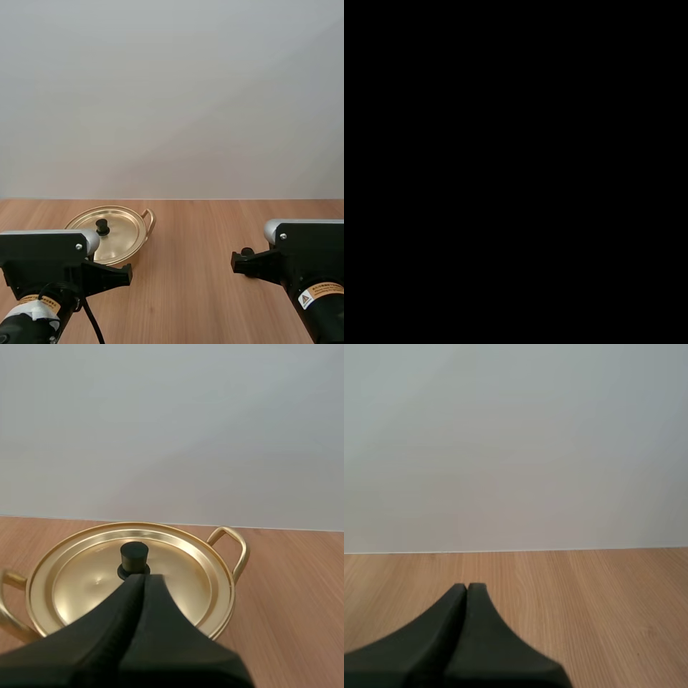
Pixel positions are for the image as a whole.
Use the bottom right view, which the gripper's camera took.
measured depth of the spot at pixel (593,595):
36 centimeters
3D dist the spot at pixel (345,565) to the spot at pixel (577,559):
36 centimeters
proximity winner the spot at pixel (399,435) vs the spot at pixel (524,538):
the spot at pixel (399,435)
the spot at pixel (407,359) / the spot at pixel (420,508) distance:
20 centimeters
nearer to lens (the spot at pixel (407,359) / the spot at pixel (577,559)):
the spot at pixel (407,359)
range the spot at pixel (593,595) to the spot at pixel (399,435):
33 centimeters
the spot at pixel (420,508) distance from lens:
41 centimeters
